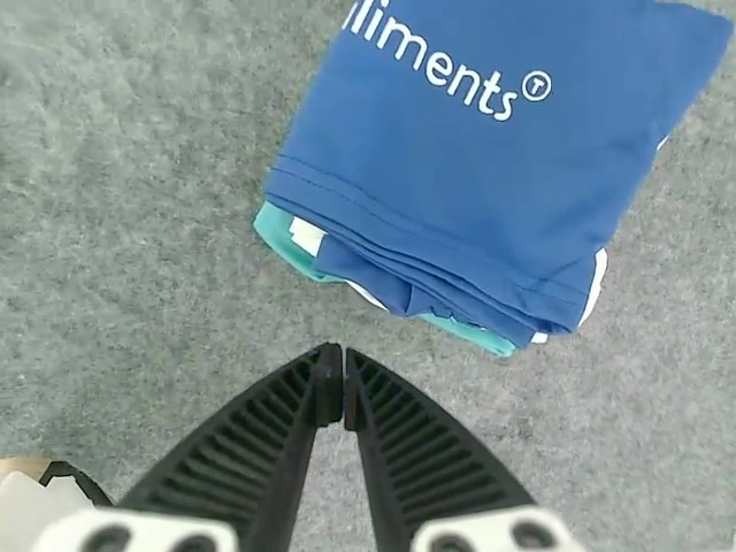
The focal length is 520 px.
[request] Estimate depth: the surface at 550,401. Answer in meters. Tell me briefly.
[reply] Along the camera's viewing axis, the surface at 550,401 is 0.331 meters out.
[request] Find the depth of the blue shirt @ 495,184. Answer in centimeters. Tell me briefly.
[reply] From where the picture was taken, the blue shirt @ 495,184 is about 22.7 centimeters away.
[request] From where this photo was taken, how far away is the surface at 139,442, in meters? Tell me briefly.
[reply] The surface at 139,442 sits 0.264 meters from the camera.
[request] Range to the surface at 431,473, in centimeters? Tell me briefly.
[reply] In camera coordinates, the surface at 431,473 has a depth of 8.8 centimeters.
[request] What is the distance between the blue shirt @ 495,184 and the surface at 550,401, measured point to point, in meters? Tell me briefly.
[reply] The distance from the blue shirt @ 495,184 to the surface at 550,401 is 0.169 meters.
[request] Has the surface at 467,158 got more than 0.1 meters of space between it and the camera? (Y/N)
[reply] Y
